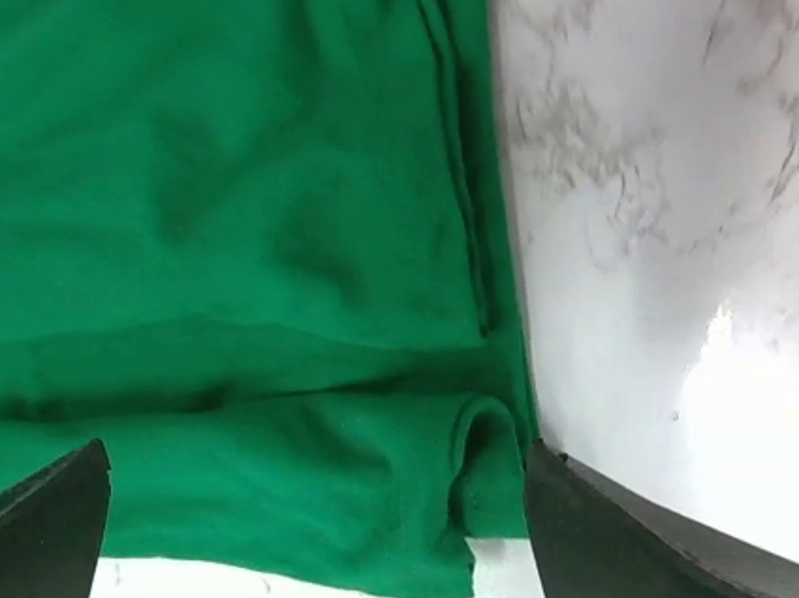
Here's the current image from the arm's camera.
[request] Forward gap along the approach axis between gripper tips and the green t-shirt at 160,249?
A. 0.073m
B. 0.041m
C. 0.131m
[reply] A
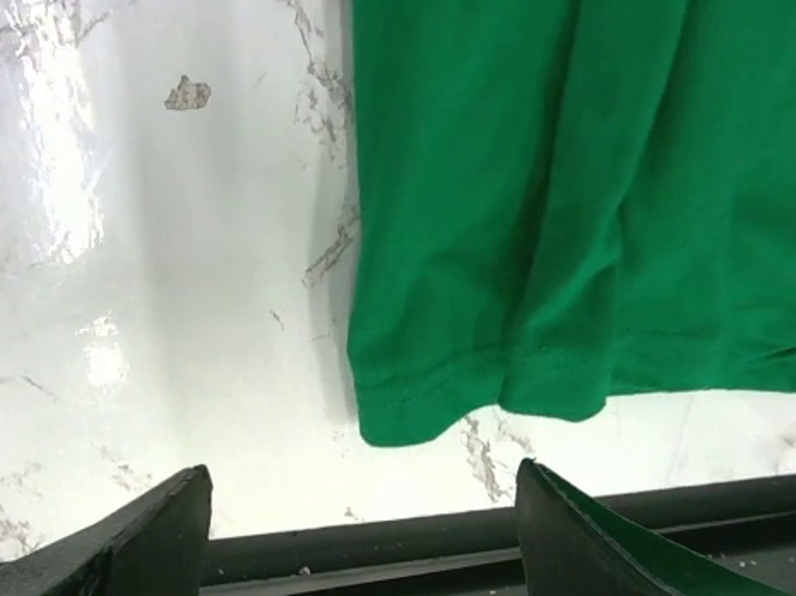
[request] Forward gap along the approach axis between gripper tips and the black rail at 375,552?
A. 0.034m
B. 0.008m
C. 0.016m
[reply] A
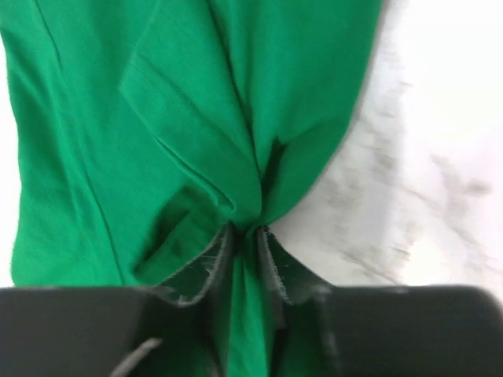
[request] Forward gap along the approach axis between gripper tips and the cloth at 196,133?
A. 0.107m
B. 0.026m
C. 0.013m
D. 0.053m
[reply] B
